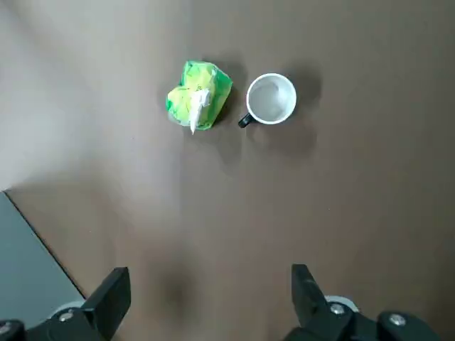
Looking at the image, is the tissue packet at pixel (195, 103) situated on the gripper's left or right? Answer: left
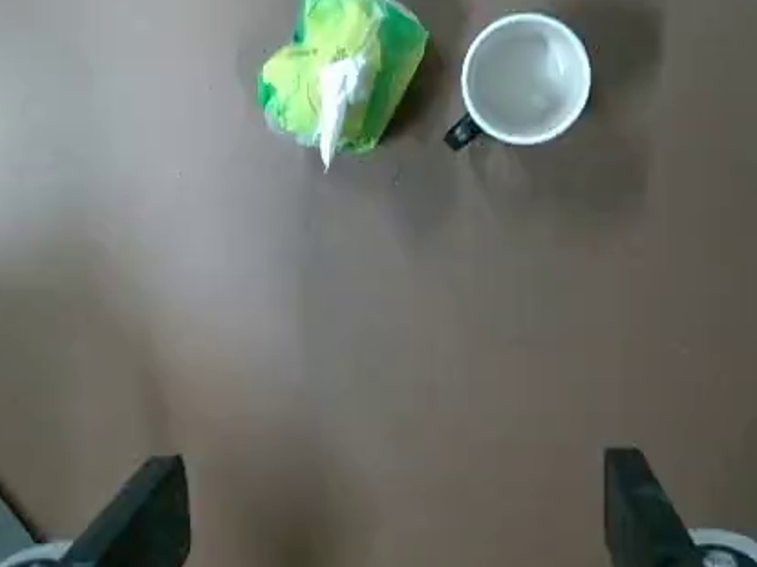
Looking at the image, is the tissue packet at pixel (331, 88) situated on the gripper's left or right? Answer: left
